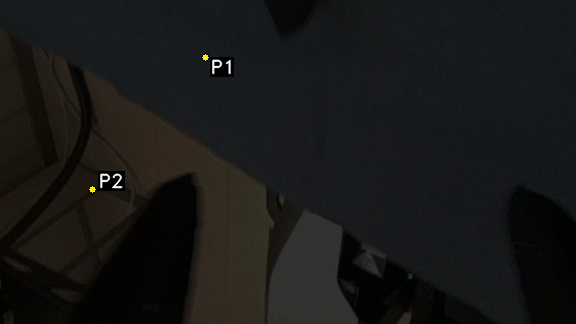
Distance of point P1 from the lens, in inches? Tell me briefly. 9.2 inches, roughly.
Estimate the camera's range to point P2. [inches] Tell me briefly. 65.6 inches.
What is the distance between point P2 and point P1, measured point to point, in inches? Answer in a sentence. The distance is about 59.9 inches.
